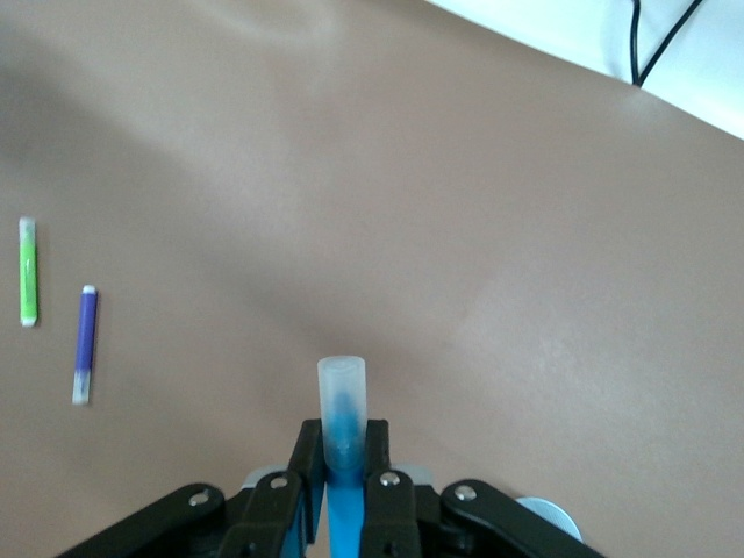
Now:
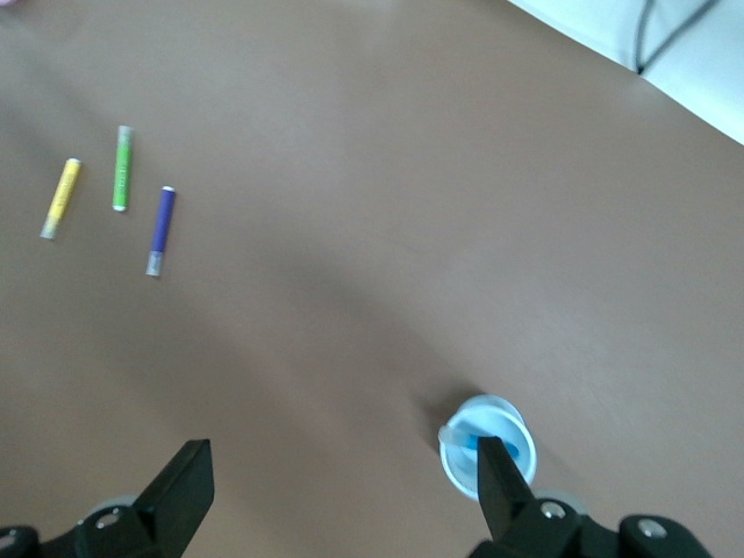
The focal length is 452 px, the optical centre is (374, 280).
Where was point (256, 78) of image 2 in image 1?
[183, 142]
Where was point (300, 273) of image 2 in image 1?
[269, 375]
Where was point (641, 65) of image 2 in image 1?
[637, 76]
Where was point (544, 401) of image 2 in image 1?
[602, 499]
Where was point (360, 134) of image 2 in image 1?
[319, 194]
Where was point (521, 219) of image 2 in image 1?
[531, 272]
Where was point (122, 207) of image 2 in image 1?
[32, 320]
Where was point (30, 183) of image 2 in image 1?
out of view
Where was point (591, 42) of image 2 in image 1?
[573, 56]
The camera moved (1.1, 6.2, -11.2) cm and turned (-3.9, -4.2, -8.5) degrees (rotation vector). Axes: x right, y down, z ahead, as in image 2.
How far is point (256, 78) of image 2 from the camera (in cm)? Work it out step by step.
Same point in image 1: (183, 142)
Lens distortion: small
Without the rotation = (183, 142) rotated by (3.9, 4.2, 8.5) degrees = (241, 87)
Parallax in x = 241 − 256 = -15 px
Pixels from centre = 241 − 374 = -133 px
Depth = (focal length × move right − pixels from centre × move ahead) ÷ parallax = (452 × 1.1 − (-133) × (-11.2)) ÷ (-15) = (497.2 − 1489.6) ÷ (-15) = -992.4 ÷ (-15) = 66.2 cm
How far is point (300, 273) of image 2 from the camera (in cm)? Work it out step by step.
Same point in image 1: (269, 375)
Lens distortion: small
Without the rotation = (269, 375) rotated by (3.9, 4.2, 8.5) degrees = (294, 329)
Parallax in y = 329 − 273 = 56 px
Pixels from centre = 329 − 280 = 49 px
Depth = (focal length × move down − pixels from centre × move ahead) ÷ parallax = (452 × 6.2 − 49 × (-11.2)) ÷ 56 = (2802.4 − (-548.8)) ÷ 56 = 3351.2 ÷ 56 = 59.8 cm
